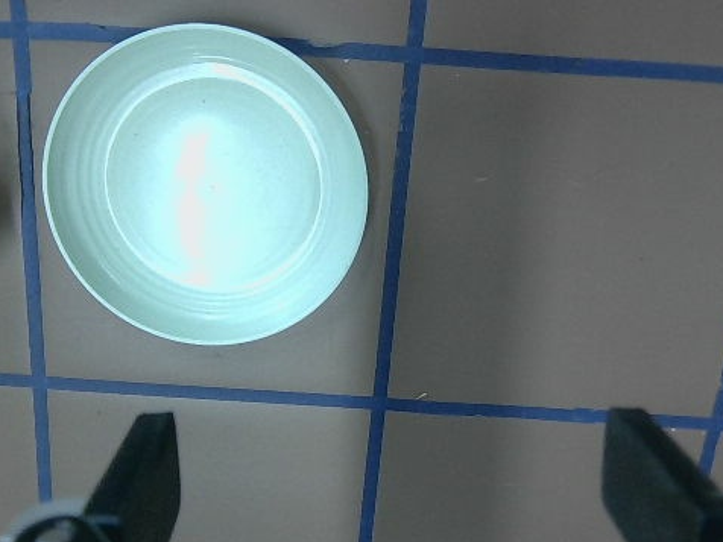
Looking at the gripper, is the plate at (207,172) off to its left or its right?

Left.

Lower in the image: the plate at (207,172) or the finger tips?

The finger tips.

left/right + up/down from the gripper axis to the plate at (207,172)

Left: 9.9 cm; up: 2.9 cm.

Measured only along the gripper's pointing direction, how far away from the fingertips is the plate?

29.2 cm.

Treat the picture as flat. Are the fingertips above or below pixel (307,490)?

Above.

